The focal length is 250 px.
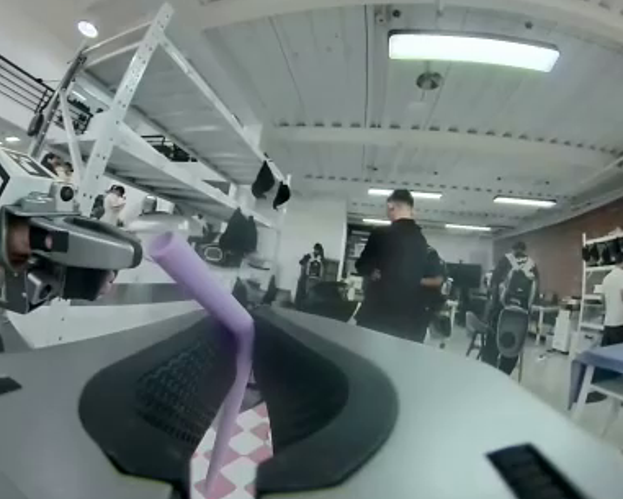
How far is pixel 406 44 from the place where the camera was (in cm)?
121.1

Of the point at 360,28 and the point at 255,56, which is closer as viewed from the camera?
the point at 360,28

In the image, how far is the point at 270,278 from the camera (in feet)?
7.87

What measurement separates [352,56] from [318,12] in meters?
0.53

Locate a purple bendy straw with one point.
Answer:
[244,357]

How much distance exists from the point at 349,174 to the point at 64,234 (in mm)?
4690

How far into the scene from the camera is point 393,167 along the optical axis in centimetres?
397.8

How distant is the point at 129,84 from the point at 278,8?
1280mm

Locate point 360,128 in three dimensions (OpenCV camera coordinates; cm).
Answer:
(68.2, -149.8, 292.7)

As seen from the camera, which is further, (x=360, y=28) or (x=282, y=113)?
(x=282, y=113)

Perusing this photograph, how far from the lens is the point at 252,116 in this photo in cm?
246.6

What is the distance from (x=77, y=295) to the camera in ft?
0.65

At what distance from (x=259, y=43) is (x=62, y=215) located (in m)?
2.27

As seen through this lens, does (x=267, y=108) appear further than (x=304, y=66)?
Yes

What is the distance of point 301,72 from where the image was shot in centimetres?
199.9

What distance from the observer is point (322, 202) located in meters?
5.61

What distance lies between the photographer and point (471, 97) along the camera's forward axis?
81.95 inches

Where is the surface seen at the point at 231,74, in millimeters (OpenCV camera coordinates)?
(-705, -1620, 1827)
